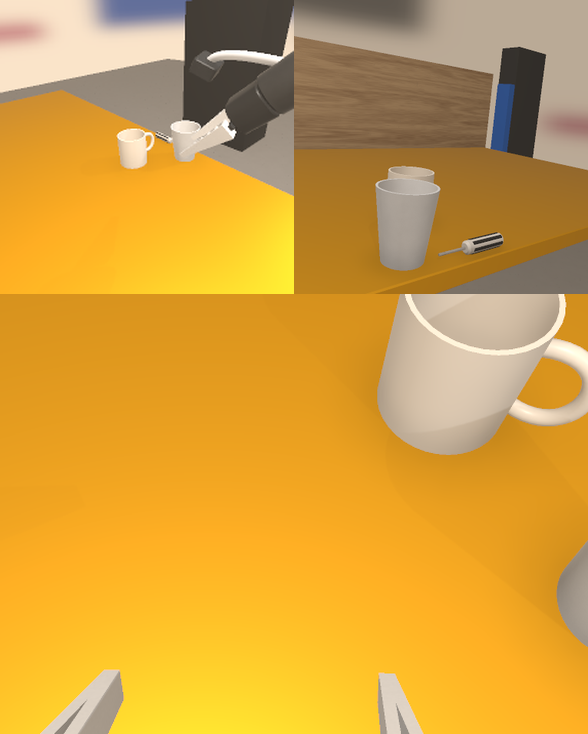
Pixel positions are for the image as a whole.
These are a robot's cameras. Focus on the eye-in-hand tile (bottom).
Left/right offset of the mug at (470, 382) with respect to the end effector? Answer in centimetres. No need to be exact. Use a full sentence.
To line the gripper up with the mug at (470, 382), it needs to move 9 centimetres right.
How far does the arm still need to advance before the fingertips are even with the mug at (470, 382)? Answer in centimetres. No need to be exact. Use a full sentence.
The approach depth from the fingertips to the mug at (470, 382) is about 17 centimetres.
